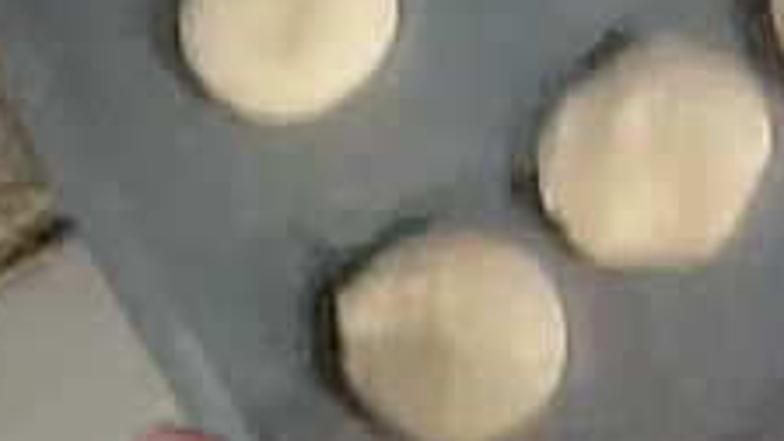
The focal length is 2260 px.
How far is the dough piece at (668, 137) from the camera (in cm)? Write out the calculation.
Opposite edges: (537, 151), (773, 151)
Real span: about 5.4 cm
Apparent span = 773 - 537 = 236 px
Distance = focal length * real span / apparent span = 2260 * 5.4 / 236 = 51.7 cm
